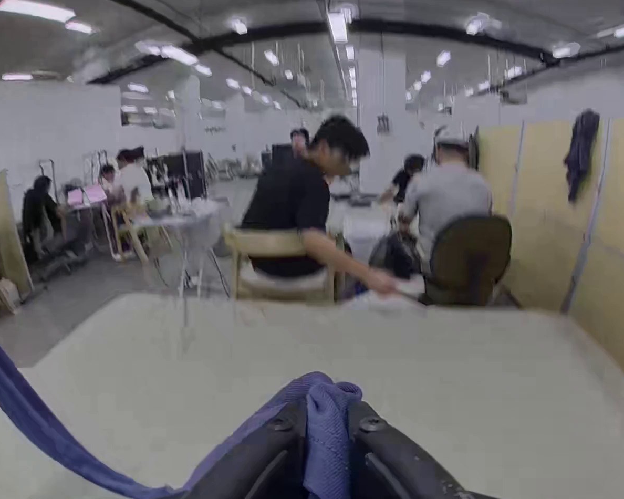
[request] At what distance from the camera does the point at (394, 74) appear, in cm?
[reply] 562.5 centimetres
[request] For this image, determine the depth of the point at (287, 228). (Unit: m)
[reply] 1.268 metres
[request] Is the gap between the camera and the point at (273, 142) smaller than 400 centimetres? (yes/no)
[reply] no
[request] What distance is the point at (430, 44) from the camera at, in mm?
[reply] 5734 millimetres
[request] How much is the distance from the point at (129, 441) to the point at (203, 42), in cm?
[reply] 708.7 centimetres
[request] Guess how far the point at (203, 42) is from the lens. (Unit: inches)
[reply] 205.9 inches
